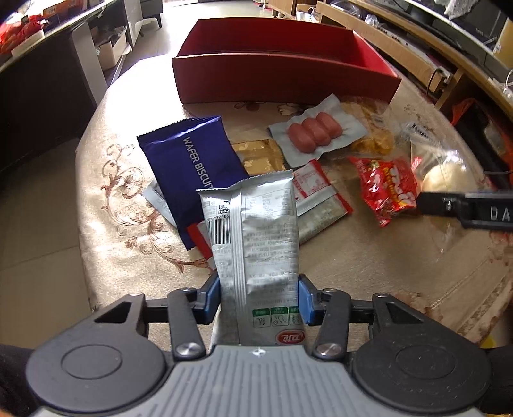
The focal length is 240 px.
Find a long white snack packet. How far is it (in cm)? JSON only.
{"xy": [250, 217], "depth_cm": 14.6}
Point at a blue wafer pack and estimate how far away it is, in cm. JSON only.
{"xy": [191, 154], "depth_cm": 18.5}
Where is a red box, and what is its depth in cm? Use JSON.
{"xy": [228, 58], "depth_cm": 21.1}
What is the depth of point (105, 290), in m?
0.161
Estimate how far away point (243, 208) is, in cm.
14.9
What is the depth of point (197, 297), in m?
0.106
